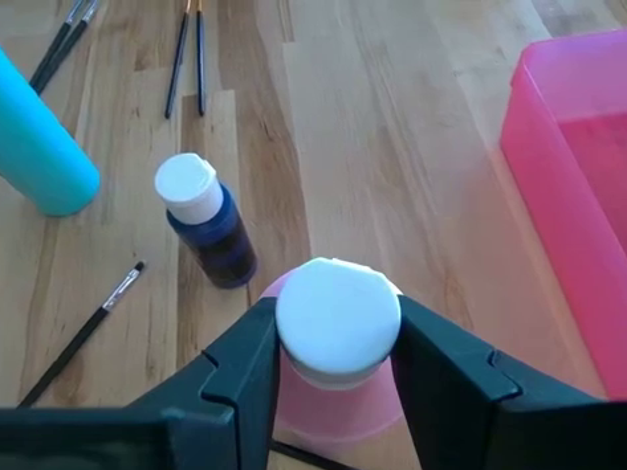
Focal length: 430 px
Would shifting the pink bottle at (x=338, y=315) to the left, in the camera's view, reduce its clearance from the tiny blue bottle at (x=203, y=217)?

yes

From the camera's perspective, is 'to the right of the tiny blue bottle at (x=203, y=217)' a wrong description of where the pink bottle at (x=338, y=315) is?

no

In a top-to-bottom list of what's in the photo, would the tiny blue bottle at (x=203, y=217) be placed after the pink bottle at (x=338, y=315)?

no

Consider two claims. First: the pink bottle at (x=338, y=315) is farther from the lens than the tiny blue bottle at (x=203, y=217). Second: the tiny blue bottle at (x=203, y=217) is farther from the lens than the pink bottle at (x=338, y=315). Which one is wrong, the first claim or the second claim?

the first claim

